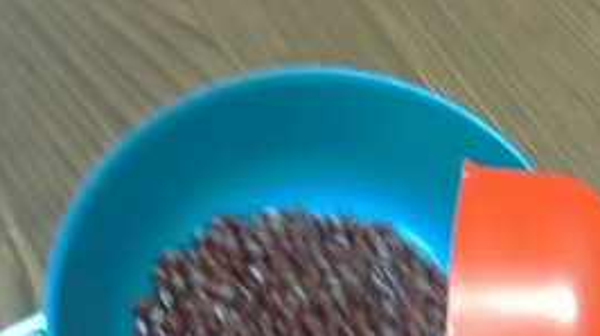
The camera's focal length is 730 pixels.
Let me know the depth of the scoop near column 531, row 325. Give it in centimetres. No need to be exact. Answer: 11 centimetres
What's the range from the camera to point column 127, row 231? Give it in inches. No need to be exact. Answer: 10 inches
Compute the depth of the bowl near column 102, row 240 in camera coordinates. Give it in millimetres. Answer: 246 millimetres
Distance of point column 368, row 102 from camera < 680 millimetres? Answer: Yep
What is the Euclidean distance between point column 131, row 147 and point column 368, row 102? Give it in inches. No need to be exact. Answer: 3 inches
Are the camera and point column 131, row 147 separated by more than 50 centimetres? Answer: Nope
